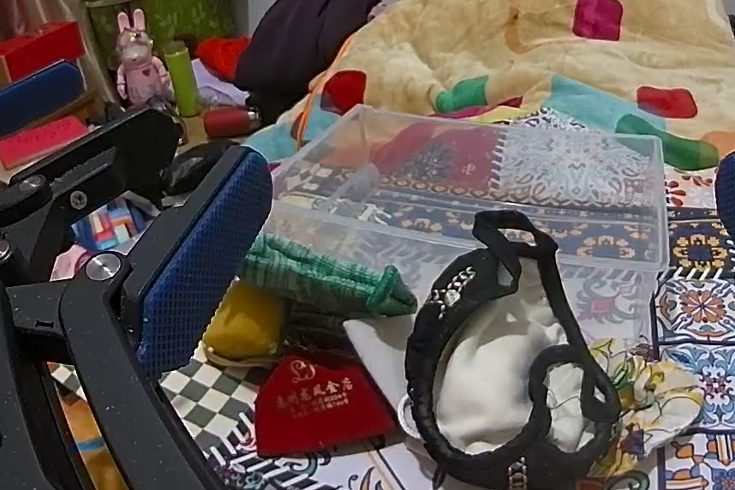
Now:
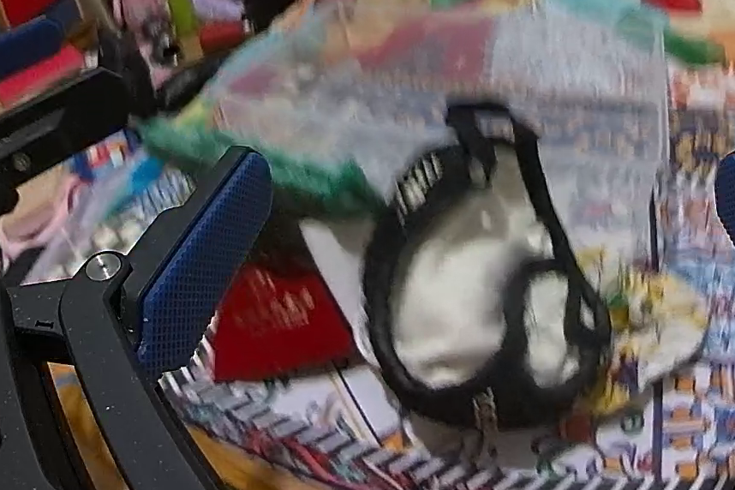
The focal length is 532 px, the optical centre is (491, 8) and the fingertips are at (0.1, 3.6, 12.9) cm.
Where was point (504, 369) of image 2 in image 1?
[532, 440]
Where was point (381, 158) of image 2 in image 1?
[405, 260]
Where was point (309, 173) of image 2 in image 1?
[353, 278]
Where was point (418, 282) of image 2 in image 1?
[455, 370]
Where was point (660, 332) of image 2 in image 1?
[661, 409]
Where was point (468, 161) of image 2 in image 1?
[497, 270]
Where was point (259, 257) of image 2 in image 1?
[298, 348]
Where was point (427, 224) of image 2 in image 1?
[462, 323]
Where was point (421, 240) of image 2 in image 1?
[457, 337]
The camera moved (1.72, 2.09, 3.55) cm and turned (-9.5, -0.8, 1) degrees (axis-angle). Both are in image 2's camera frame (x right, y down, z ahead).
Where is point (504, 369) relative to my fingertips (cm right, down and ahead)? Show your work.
In image 1: (532, 440)
Lens distortion: too large to triangulate
Depth ≈ 14.9 cm
Right of the camera ≈ 0.4 cm
Down from the camera ≈ 12.2 cm
From the fingertips = (right, down, depth) - fingertips = (0.4, 12.2, 14.9) - (0.1, 3.6, 12.9) = (0.3, 8.6, 2.0) cm
If I closed now, would that point be between the fingertips? no
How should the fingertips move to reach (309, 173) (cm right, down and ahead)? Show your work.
In image 1: (353, 278)
Lens distortion: significant, but it mostly cancels in the depth
With the camera's turn undone = (353, 278) rotated by (9.5, 0.8, -1) degrees = (373, 176)
Parallax in x = 373 - 309 = 64 px
Pixels from centre = 373 - 491 = -118 px
Depth = (focal length × move right - pixels from centre × move ahead) / parallax = (532 × 1.72 - (-118) × 3.55) / 64 = (915.04 - (-418.9)) / 64 = 1333.94 / 64 = 20.8 cm
Right of the camera ≈ -7.7 cm
Down from the camera ≈ 7.0 cm
From the fingertips = (right, down, depth) - fingertips = (-7.7, 7.0, 20.8) - (0.1, 3.6, 12.9) = (-7.8, 3.4, 7.9) cm
If I closed now, would that point be between the fingertips? no
